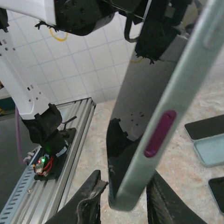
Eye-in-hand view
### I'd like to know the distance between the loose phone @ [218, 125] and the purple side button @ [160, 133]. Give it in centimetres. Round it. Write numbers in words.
Forty-five centimetres

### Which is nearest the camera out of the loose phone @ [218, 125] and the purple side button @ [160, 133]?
The purple side button

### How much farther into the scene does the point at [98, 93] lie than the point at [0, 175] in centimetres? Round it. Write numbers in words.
Twenty-five centimetres

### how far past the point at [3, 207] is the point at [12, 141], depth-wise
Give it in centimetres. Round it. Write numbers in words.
Twenty-five centimetres

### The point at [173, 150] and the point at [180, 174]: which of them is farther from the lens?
The point at [173, 150]

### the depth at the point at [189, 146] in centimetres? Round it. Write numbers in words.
Forty-two centimetres

